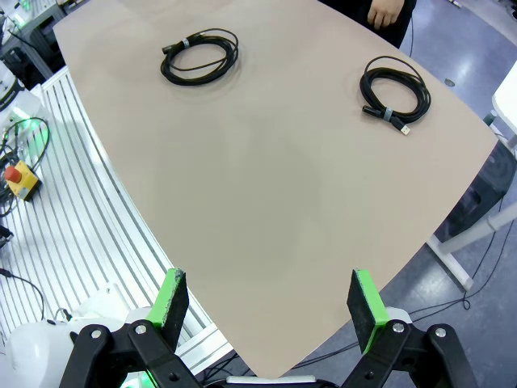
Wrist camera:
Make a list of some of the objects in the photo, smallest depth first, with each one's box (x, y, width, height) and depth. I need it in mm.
- coiled black cable: [359, 56, 72, 79]; 468 mm
- coiled black cable: [161, 28, 77, 58]; 526 mm

